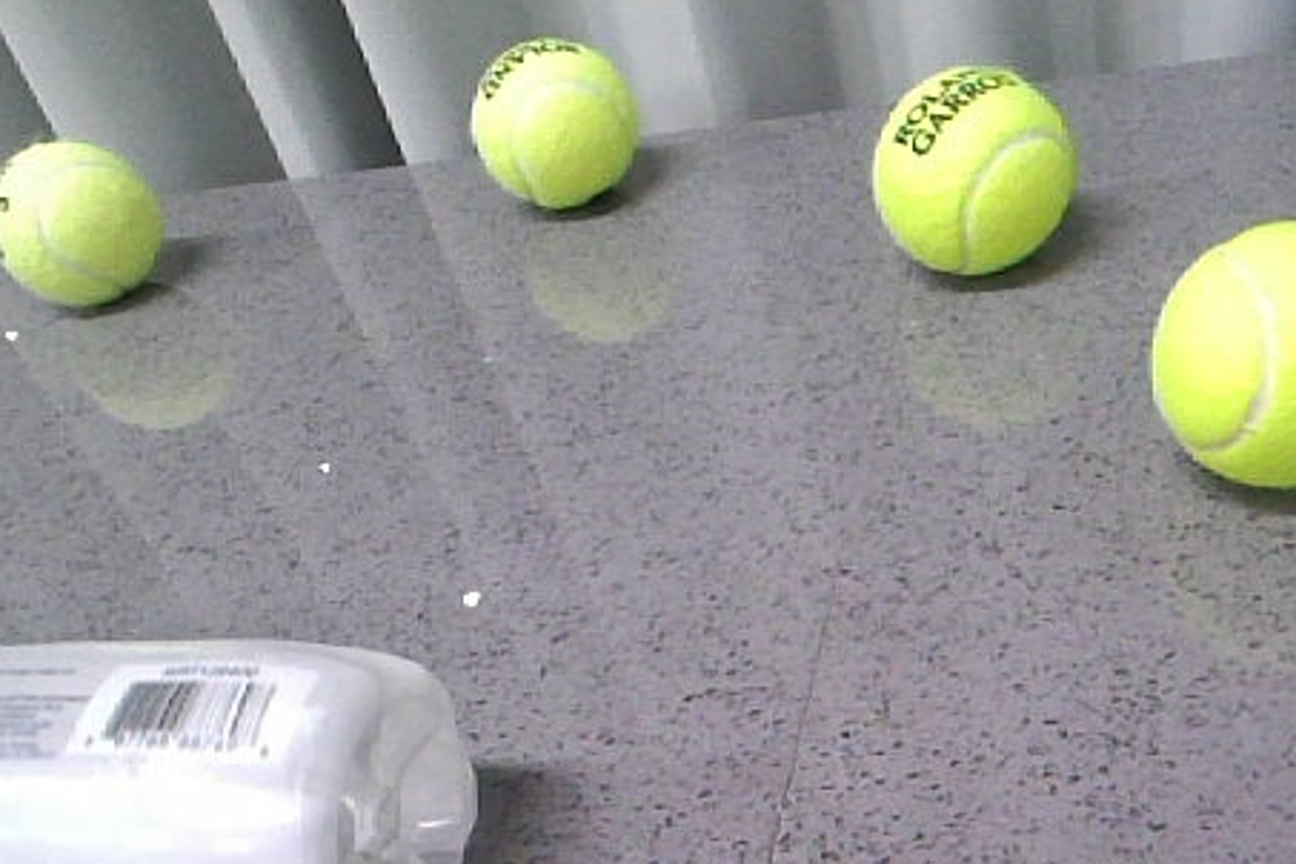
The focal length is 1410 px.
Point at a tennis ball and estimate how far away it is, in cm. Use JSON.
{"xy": [974, 167], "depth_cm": 45.1}
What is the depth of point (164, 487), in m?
0.485
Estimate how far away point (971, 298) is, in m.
0.481
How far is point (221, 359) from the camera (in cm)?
55.6
